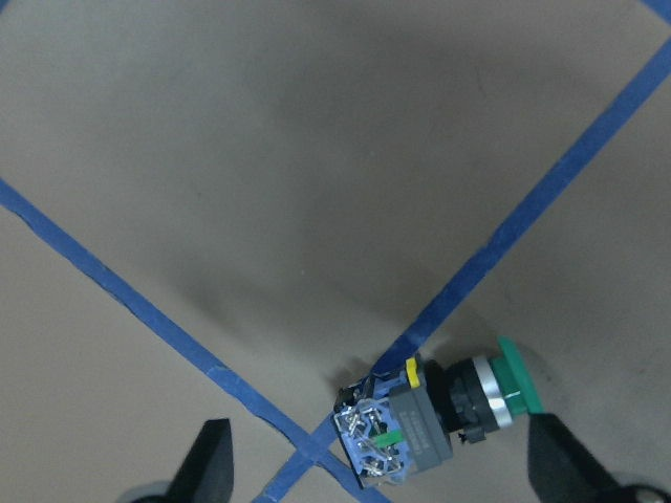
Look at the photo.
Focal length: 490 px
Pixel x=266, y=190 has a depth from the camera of 21.3 centimetres.
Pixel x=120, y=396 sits 22.8 centimetres from the camera.
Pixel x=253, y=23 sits 20.7 centimetres from the camera.
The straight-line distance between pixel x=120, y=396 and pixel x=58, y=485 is 5.7 centimetres.
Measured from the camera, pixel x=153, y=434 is 22.9 centimetres away.
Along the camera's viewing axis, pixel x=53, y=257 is 22.4 centimetres out.
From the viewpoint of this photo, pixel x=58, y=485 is 23.5 centimetres away.
